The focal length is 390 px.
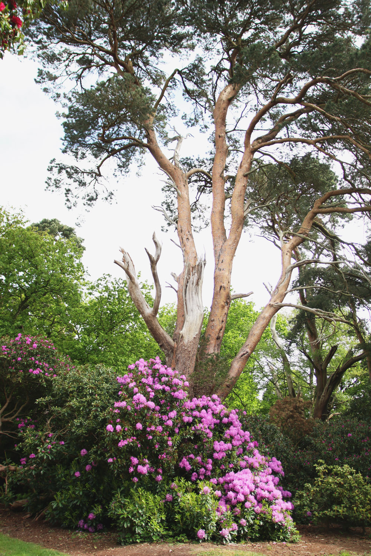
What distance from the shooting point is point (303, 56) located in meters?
9.07

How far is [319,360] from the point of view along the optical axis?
1741cm

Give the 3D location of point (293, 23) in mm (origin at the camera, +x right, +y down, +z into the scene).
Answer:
(2899, -6817, 10336)

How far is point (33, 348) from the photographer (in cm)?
907

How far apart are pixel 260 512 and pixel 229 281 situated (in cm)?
560

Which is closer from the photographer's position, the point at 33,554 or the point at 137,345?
the point at 33,554

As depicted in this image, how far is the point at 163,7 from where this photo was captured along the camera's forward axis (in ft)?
33.3

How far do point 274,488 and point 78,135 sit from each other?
10.1 m

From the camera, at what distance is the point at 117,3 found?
32.8 feet

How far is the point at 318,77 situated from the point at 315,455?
366 inches

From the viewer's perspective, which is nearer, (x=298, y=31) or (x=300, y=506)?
(x=300, y=506)

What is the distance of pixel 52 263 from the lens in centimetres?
1825

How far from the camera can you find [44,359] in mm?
9195

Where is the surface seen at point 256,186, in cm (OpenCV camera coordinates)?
(278, -359, 1507)

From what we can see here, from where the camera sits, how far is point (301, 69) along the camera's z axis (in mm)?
9516

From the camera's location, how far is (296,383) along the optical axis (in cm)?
2188

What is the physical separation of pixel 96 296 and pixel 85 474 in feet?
47.4

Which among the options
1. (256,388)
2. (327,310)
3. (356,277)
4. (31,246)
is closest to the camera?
(356,277)

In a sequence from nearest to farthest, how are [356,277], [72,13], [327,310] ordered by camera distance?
[72,13], [356,277], [327,310]

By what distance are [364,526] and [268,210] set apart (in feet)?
35.7

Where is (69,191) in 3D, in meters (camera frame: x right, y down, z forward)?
(-3.82, -2.84, 12.66)

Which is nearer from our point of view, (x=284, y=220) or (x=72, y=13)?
(x=72, y=13)

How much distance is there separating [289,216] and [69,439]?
11828 millimetres
